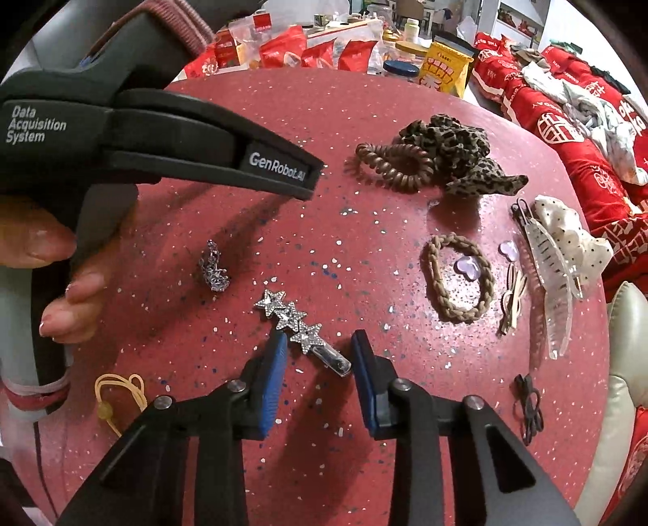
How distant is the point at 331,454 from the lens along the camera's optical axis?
10.4cm

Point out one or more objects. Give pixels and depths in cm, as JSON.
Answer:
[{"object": "yellow elastic", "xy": [117, 392], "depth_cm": 11.3}, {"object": "silver star hair clip", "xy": [301, 331], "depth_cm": 12.7}]

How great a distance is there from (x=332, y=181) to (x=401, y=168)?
56 millimetres

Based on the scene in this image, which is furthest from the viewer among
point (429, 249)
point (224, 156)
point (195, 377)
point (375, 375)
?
point (429, 249)

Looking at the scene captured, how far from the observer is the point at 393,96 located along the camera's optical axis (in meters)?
0.235

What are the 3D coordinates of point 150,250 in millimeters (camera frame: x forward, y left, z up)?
(155, 125, 19)

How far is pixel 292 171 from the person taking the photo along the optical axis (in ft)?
0.283

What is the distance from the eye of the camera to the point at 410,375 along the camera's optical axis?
120 millimetres

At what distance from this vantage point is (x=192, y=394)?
0.117 m

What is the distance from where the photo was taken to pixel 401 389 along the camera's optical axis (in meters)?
0.070

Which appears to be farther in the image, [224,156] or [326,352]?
[326,352]

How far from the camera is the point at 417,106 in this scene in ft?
0.742

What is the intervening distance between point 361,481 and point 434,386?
6.6 cm

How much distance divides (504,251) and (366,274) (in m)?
0.114

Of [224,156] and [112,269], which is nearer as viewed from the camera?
[224,156]

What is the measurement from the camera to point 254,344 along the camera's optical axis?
129 millimetres

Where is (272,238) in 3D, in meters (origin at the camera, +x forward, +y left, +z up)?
(0.155, 0.028, 0.024)

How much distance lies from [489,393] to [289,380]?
0.120 meters
